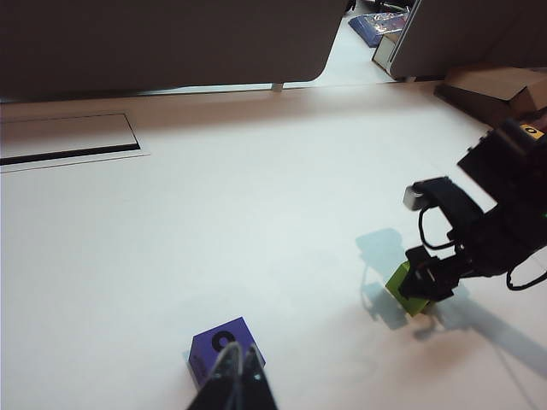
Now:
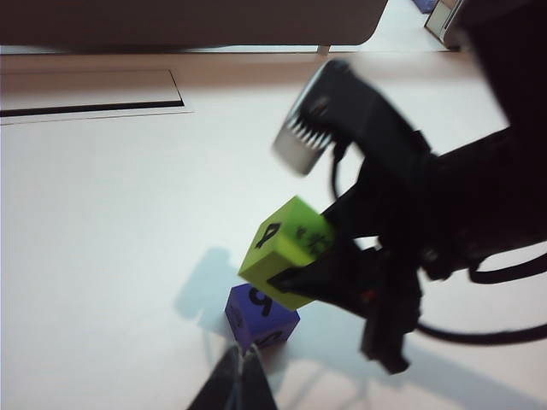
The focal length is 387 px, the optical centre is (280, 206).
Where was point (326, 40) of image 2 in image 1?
[279, 78]
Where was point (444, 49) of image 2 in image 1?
[392, 80]
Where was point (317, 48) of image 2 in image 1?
[271, 85]
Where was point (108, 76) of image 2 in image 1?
[60, 123]
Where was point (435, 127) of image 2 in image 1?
[388, 155]
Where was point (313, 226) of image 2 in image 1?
moved
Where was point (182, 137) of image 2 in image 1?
[140, 180]
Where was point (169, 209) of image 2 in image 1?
[128, 256]
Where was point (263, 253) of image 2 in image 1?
moved
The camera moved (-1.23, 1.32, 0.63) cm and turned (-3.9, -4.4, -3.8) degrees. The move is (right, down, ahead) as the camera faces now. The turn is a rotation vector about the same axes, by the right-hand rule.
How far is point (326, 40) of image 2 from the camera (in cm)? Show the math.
Match in image 1: (279, 78)
Lens distortion: small
Corrected for the turn = (279, 78) rotated by (3.9, 4.4, 3.8) degrees = (319, 49)
Disparity in y = 49 - 40 = 9 px, too small to triangulate
Depth by eye ≈ 76.3 cm
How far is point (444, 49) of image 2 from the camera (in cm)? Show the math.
Match in image 1: (392, 80)
Lens distortion: small
Corrected for the turn = (392, 80) rotated by (3.9, 4.4, 3.8) degrees = (438, 55)
Disparity in x = 438 - 444 = -6 px, too small to triangulate
Depth by eye ≈ 95.4 cm
